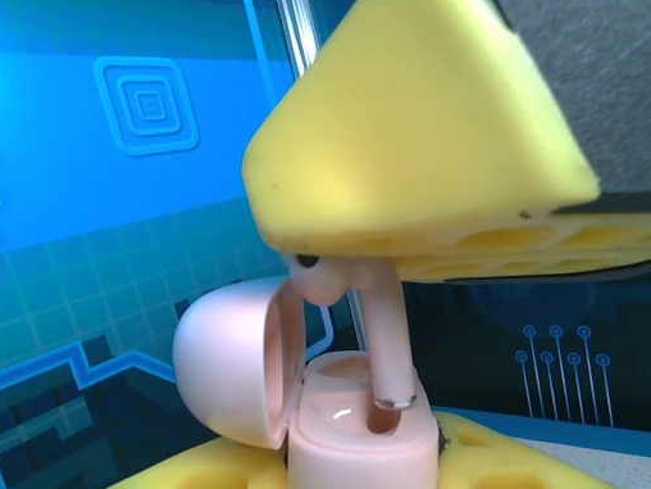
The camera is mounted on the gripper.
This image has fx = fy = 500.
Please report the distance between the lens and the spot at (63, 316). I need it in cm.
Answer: approximately 52.9 cm
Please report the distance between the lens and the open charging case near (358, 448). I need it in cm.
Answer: approximately 5.8 cm
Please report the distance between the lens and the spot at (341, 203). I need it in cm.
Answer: approximately 5.7 cm
